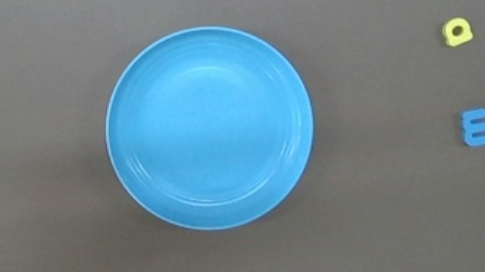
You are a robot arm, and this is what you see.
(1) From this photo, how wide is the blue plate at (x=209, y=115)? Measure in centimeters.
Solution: approx. 20cm
